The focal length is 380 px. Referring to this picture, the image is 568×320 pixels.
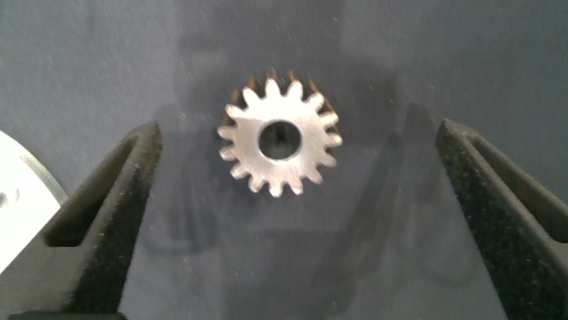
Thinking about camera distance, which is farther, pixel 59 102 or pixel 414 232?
pixel 414 232

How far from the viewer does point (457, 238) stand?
0.585 feet

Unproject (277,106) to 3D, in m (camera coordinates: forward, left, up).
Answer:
(0.126, 0.003, 0.018)

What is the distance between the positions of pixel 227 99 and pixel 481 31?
0.329ft

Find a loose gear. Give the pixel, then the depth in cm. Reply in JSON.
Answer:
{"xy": [280, 139], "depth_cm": 15.6}

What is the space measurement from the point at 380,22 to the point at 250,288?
0.438 ft

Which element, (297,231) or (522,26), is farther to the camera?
(297,231)

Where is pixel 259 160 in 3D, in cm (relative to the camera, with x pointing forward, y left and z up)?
(13.3, 0.9, 0.0)

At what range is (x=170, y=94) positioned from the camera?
0.484 ft

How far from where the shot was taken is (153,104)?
0.149 m

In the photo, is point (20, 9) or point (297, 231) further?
point (297, 231)

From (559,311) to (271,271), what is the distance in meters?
0.125

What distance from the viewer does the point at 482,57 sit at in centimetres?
14.7

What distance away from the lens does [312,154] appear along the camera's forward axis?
133 millimetres

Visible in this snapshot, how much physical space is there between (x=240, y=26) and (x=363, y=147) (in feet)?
0.231

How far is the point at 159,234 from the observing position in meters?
0.172

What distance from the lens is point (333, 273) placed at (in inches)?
7.24

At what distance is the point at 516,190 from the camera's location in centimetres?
9.9
